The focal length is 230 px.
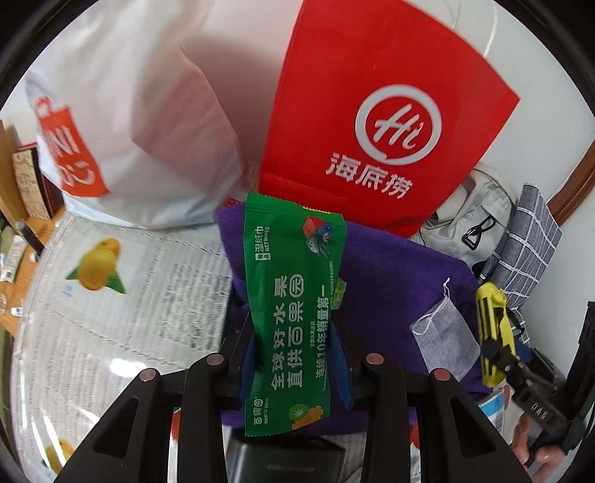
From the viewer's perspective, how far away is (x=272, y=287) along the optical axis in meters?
0.094

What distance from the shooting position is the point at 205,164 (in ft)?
0.599

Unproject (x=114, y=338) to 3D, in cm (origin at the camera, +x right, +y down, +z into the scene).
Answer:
(-16.8, 7.5, 15.5)

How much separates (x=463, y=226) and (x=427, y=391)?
312mm

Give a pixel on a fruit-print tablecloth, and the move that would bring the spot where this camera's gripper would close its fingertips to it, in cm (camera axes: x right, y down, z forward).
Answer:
(112, 297), offset (-18.0, 0.5, 4.1)

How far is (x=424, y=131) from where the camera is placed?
0.164 meters

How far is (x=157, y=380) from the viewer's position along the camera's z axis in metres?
0.061

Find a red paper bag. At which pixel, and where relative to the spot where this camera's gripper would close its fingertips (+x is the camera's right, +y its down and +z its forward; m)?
(372,111), offset (0.068, -0.161, 0.029)

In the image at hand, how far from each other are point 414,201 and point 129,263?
32.7 centimetres

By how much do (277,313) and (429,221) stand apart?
0.330 meters

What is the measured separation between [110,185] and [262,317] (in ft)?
0.513

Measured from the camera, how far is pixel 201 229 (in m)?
0.240

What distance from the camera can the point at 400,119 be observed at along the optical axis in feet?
0.524

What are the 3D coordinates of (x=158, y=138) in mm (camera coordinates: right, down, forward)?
(-91, -81, 119)

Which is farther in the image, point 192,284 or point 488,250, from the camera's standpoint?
point 488,250

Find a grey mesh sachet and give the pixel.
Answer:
(446, 342)

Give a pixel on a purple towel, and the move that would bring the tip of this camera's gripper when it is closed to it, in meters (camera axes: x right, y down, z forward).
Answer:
[391,267], offset (0.125, -0.022, 0.144)

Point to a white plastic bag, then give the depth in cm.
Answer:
(123, 122), 8.9 cm

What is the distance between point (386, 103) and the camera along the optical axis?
5.91 inches

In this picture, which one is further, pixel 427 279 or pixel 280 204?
pixel 427 279

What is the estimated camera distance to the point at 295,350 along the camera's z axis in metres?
0.099

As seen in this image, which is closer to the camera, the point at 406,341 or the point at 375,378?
the point at 375,378
